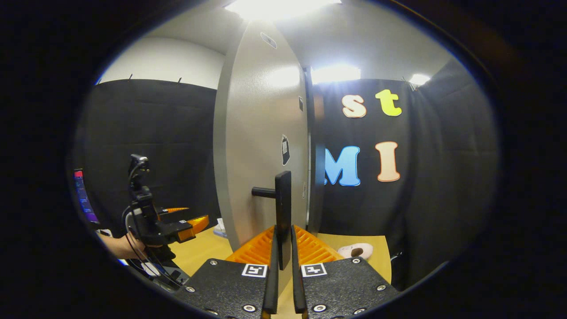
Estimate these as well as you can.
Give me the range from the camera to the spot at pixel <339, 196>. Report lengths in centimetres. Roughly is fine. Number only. 86
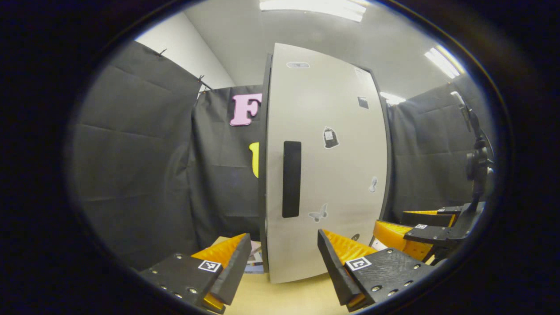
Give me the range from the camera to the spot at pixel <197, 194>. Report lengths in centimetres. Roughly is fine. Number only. 92
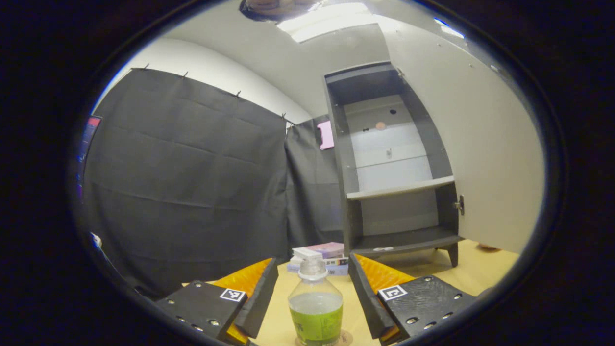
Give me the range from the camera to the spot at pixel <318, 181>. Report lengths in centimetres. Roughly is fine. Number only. 123
